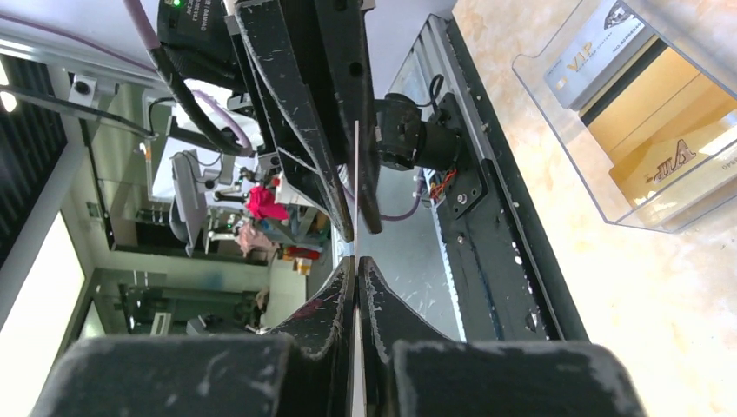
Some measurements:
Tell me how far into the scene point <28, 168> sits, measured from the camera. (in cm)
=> Close to 352.9 centimetres.
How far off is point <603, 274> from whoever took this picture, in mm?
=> 313 millimetres from the camera.
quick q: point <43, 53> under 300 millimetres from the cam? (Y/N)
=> N
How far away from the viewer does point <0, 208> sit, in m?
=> 3.231 metres, roughly.
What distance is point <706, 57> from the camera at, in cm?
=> 26.5 centimetres.
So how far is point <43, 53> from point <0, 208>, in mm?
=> Straight line: 3683 millimetres.
